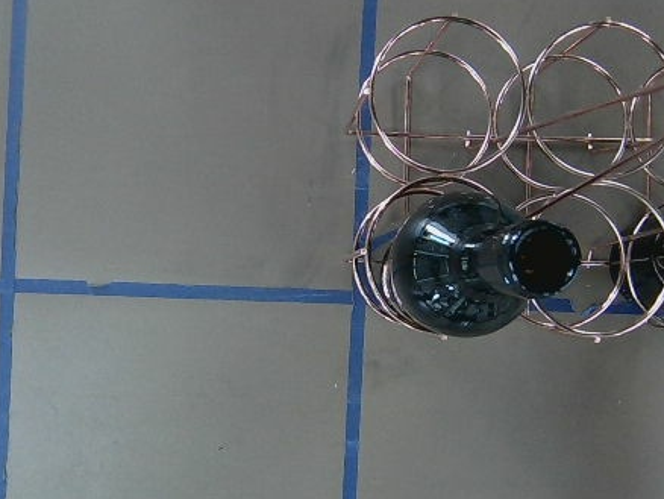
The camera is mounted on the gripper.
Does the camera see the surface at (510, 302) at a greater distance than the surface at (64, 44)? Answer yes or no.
No.
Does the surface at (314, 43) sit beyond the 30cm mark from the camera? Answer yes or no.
Yes.
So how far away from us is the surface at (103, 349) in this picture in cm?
48.2
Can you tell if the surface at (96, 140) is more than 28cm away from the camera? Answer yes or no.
Yes.
